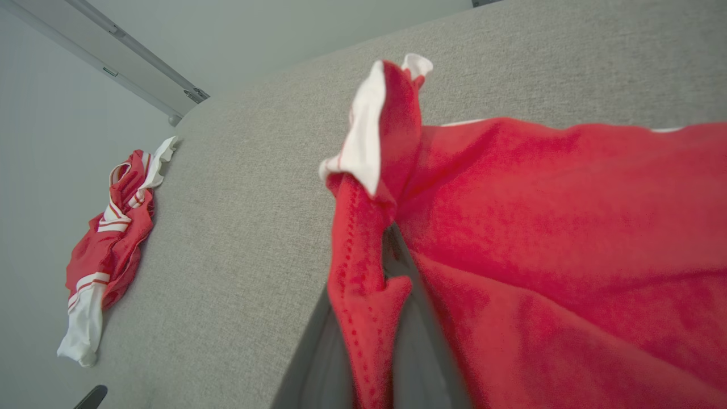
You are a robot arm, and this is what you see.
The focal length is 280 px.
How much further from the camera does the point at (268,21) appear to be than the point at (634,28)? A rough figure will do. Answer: ~440 mm
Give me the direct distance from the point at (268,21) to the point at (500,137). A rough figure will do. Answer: ~636 mm
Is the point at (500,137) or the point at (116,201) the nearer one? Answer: The point at (500,137)
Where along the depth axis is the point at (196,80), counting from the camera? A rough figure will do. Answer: ~887 mm
